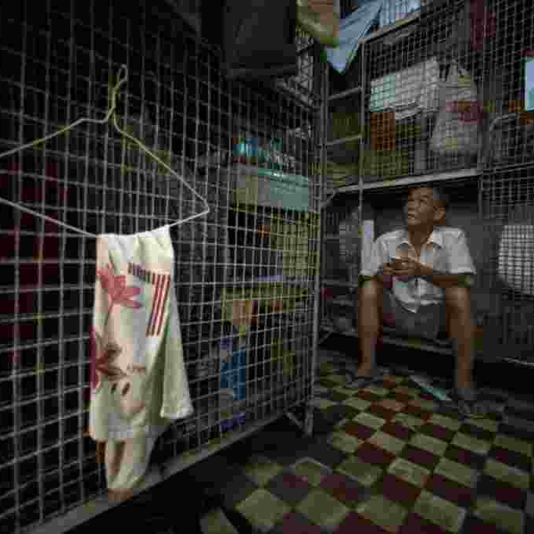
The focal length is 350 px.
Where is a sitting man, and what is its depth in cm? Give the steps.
Pixel: (421, 289)
Opposite edges: (416, 188), (464, 413)
Span in pixels = √((464 − 416)² + (413 − 188)²) = 230 px
True span ≈ 90.1 cm
Distance = focal length × true span ÷ span in pixels = 350 × 90.1 ÷ 230 = 137.1 cm
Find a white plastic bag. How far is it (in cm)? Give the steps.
Pixel: (456, 114)
Opposite edges: (453, 154), (459, 66)
Span in pixels = √((459 − 453)² + (154 − 66)²) = 88 px
True span ≈ 34.7 cm
Distance = focal length × true span ÷ span in pixels = 350 × 34.7 ÷ 88 = 138.0 cm
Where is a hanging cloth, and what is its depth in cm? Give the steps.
Pixel: (135, 352)
Opposite edges: (130, 489), (140, 234)
Span in pixels = √((140 − 130)² + (489 − 234)²) = 255 px
True span ≈ 44.1 cm
Distance = focal length × true span ÷ span in pixels = 350 × 44.1 ÷ 255 = 60.5 cm
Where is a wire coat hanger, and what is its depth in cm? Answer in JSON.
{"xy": [65, 130], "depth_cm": 57.3}
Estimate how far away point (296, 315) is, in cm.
97.3
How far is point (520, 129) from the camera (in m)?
1.263
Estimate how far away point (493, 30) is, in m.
1.312
